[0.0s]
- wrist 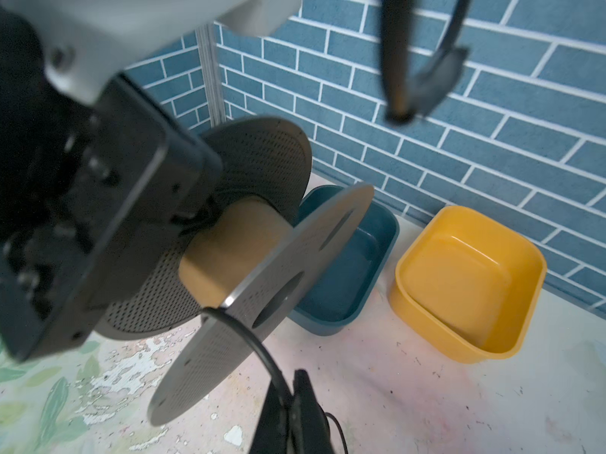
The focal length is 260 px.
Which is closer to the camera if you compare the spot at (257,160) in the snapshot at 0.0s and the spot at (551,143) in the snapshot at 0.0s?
The spot at (257,160) in the snapshot at 0.0s
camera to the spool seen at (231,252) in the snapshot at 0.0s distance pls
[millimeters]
About 154 mm
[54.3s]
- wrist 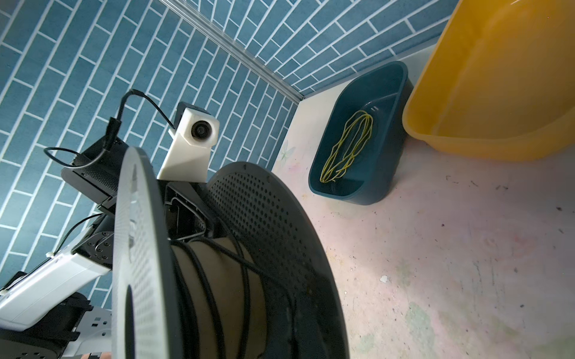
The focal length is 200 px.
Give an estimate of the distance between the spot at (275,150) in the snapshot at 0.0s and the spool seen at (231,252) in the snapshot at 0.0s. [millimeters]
About 69 mm
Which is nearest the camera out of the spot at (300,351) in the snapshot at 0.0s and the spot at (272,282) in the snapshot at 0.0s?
The spot at (272,282) in the snapshot at 0.0s
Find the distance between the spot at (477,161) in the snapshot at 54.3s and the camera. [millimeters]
About 256 mm
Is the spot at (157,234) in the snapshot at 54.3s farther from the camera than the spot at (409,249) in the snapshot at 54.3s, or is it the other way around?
The spot at (409,249) in the snapshot at 54.3s
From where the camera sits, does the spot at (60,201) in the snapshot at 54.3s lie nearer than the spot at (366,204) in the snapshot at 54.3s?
No
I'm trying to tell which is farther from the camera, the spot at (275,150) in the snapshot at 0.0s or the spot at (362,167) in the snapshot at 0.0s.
The spot at (362,167) in the snapshot at 0.0s
